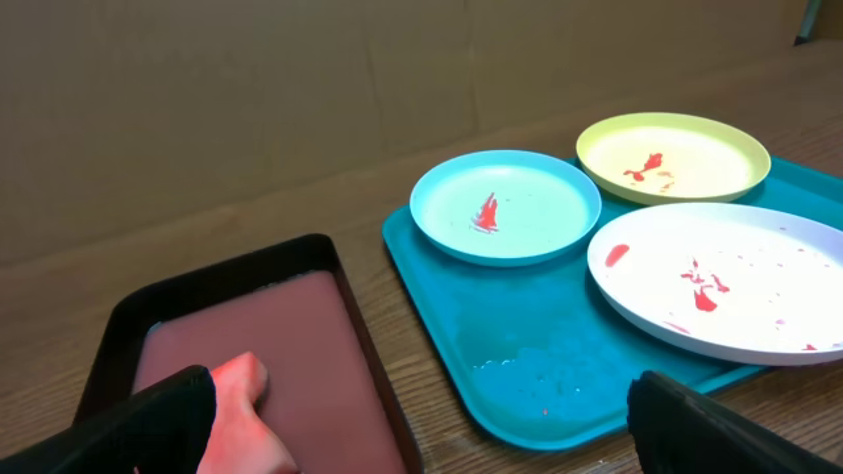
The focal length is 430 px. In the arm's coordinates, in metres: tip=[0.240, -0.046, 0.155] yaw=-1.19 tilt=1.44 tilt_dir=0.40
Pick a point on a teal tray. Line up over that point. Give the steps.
Teal tray: at (545, 356)
Spot straight below the gripper: below the picture
Offset right in the picture ≈ 0.064 m
Offset up in the picture ≈ 0.142 m
Picture right, in the arm's axes = (cos(yaw), sin(yaw)) = (cos(-1.19), sin(-1.19)) = (0.372, -0.928)
Picture up, in the arm's axes = (-sin(yaw), cos(yaw)) = (0.928, 0.372)
Move = offset right × picture right + offset up × picture up = 0.064 × (0.372, -0.928) + 0.142 × (0.928, 0.372) = (0.156, -0.007) m
Goal = tip + move = (0.240, -0.046) + (0.156, -0.007) = (0.396, -0.053) m
Length of the move = √(0.156² + (-0.007)²) = 0.156 m
Lined up before moving (within 0.02 m)? 0.156 ≥ 0.02, so no
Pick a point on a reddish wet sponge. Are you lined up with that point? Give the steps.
Reddish wet sponge: at (244, 452)
Spot straight below the gripper: below the picture
Offset right in the picture ≈ -0.119 m
Offset up in the picture ≈ 0.070 m
Picture right, in the arm's axes = (cos(yaw), sin(yaw)) = (cos(-1.19), sin(-1.19)) = (0.372, -0.928)
Picture up, in the arm's axes = (-sin(yaw), cos(yaw)) = (0.928, 0.372)
Move = offset right × picture right + offset up × picture up = -0.119 × (0.372, -0.928) + 0.070 × (0.928, 0.372) = (0.021, 0.136) m
Goal = tip + move = (0.240, -0.046) + (0.021, 0.136) = (0.261, 0.090) m
Length of the move = √(0.021² + 0.136²) = 0.138 m
Lined up (within 0.02 m)? 0.138 ≥ 0.02, so no
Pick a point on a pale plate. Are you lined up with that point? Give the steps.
Pale plate: at (505, 204)
Spot straight below the gripper: below the picture
Offset right in the picture ≈ 0.065 m
Offset up in the picture ≈ 0.328 m
Picture right, in the arm's axes = (cos(yaw), sin(yaw)) = (cos(-1.19), sin(-1.19)) = (0.372, -0.928)
Picture up, in the arm's axes = (-sin(yaw), cos(yaw)) = (0.928, 0.372)
Move = offset right × picture right + offset up × picture up = 0.065 × (0.372, -0.928) + 0.328 × (0.928, 0.372) = (0.329, 0.062) m
Goal = tip + move = (0.240, -0.046) + (0.329, 0.062) = (0.569, 0.016) m
Length of the move = √(0.329² + 0.062²) = 0.335 m
Lined up (within 0.02 m)? 0.335 ≥ 0.02, so no
